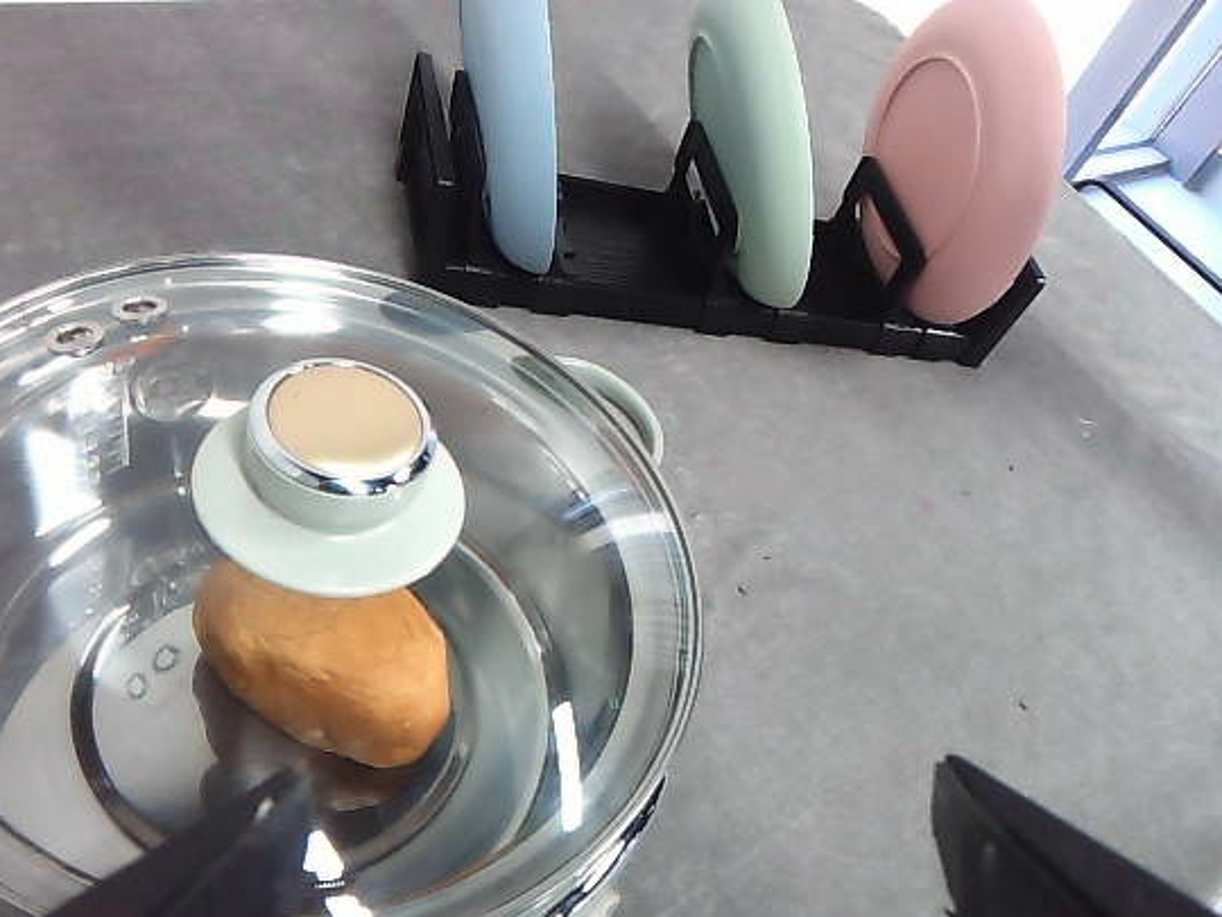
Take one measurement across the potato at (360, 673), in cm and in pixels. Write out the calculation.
Actual size ~ 8.1 cm
Endpoints: (202, 649), (448, 687)
Size in pixels = sqrt((448 - 202)**2 + (687 - 649)**2) = 249 px
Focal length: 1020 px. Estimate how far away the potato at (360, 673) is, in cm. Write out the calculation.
Distance from the camera = focal length * actual size / size in pixels = 1020 * 8.1 / 249 = 33.2 cm
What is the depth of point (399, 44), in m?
0.753
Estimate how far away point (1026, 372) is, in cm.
77.2
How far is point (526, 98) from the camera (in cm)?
47.8
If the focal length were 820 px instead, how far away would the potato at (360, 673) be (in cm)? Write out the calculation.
Distance from the camera = focal length * actual size / size in pixels = 820 * 8.1 / 249 = 26.7 cm
